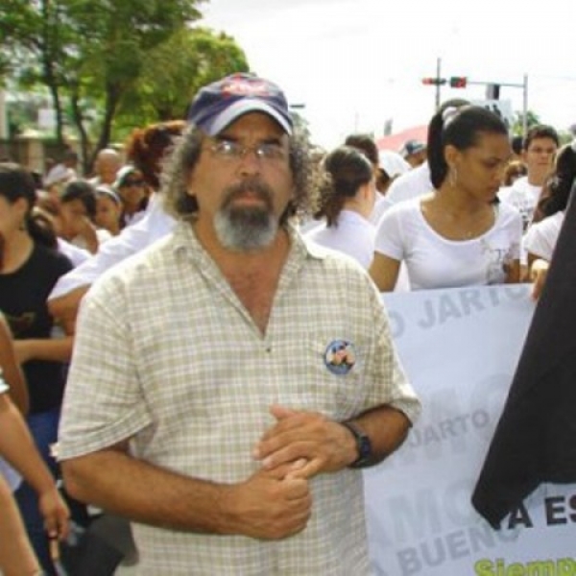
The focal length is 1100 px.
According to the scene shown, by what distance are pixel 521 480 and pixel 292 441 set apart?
4.10ft

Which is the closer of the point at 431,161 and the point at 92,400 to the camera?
the point at 92,400

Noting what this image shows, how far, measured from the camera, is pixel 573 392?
9.65 ft

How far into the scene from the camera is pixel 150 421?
2.19 metres

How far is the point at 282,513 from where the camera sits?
2.05 m

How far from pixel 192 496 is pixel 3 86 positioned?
33231 mm

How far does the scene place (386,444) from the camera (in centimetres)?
233

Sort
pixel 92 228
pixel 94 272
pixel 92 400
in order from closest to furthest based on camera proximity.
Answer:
pixel 92 400
pixel 94 272
pixel 92 228

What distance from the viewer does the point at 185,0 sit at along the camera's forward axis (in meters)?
34.7

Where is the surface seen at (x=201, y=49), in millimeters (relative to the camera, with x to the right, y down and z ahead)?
(-3384, -9293, 42719)

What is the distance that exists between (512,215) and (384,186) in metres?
5.16

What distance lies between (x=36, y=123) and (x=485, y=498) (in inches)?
2186

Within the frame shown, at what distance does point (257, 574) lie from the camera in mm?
2215

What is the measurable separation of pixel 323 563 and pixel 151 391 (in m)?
0.50

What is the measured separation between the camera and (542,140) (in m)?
7.38

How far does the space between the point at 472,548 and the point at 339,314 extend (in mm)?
1525

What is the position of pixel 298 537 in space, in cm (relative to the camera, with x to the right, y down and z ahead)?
(2, 51, 223)

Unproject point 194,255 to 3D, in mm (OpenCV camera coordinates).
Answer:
(-192, -66, 2252)

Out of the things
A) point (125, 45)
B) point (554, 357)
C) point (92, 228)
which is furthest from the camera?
point (125, 45)

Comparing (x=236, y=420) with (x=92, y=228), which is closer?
(x=236, y=420)

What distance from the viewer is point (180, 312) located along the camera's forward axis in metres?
2.18

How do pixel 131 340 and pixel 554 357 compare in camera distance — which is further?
pixel 554 357

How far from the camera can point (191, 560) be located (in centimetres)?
221
